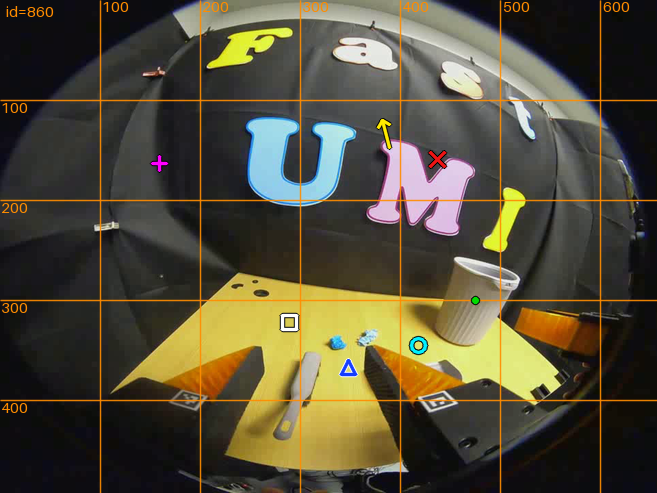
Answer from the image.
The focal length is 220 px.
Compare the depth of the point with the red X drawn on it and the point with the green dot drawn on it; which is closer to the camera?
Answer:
the point with the green dot drawn on it
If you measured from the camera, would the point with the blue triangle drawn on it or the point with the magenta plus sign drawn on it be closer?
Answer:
the point with the blue triangle drawn on it
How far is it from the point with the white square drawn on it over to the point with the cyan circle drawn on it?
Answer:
35.9 centimetres
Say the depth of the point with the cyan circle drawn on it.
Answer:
50.0 centimetres
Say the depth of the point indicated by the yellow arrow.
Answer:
53.0 centimetres
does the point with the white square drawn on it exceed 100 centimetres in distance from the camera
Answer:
nope
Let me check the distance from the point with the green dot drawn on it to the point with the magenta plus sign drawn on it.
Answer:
107.3 centimetres
